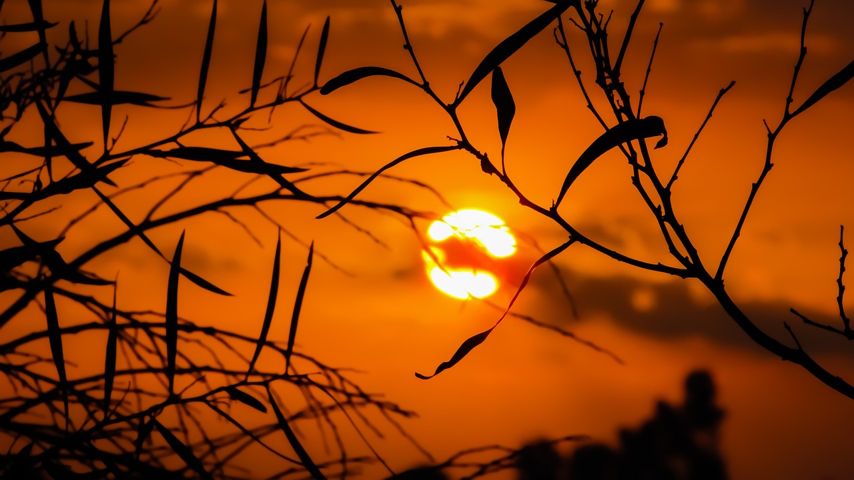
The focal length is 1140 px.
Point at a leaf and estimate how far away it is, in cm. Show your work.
Position in the image: (173, 315)
Opposite edges: (169, 394), (183, 231)
Size in pixels = √((183 − 169)² + (394 − 231)²) = 164 px
Real size ≈ 11.5 cm
Distance from the camera = focal length × real size ÷ size in pixels = 1140 × 11.5 ÷ 164 = 79.9 cm
